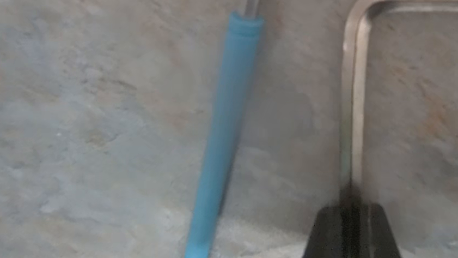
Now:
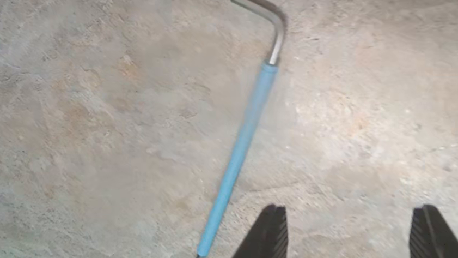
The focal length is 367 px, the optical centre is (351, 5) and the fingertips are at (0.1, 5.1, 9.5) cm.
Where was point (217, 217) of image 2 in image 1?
out of view
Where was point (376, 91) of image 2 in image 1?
out of view
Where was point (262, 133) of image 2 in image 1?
[249, 156]
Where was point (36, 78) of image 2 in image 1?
out of view
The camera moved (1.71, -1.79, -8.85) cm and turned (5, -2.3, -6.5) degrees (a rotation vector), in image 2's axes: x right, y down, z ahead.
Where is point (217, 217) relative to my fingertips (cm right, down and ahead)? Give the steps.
Match in image 1: out of view, so can't triangulate
Depth ≈ 18.8 cm
Right of the camera ≈ -6.9 cm
Down from the camera ≈ 10.1 cm
From the fingertips = (right, down, depth) - fingertips = (-6.9, 10.1, 18.8) - (0.1, 5.1, 9.5) = (-7.0, 5.0, 9.3) cm
Between the fingers? no
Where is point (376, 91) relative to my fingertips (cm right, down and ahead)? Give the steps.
Match in image 1: out of view, so can't triangulate
Depth ≈ 16.6 cm
Right of the camera ≈ 1.1 cm
Down from the camera ≈ 3.6 cm
From the fingertips = (right, down, depth) - fingertips = (1.1, 3.6, 16.6) - (0.1, 5.1, 9.5) = (1.0, -1.5, 7.1) cm
Between the fingers? no
